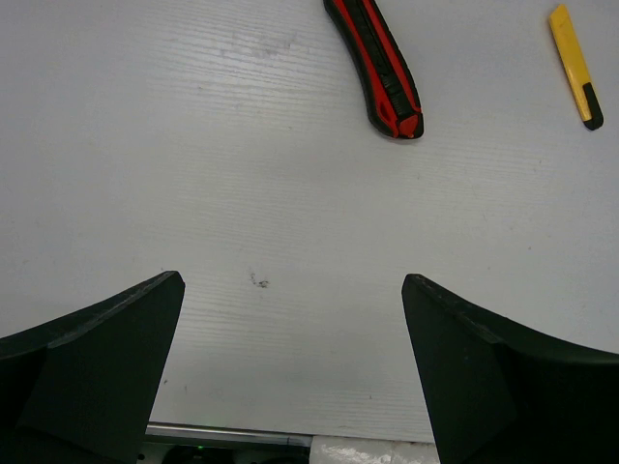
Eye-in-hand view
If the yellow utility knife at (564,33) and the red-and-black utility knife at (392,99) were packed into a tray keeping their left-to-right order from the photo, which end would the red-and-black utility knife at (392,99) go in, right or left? left
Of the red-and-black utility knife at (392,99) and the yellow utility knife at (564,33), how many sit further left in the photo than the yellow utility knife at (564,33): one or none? one
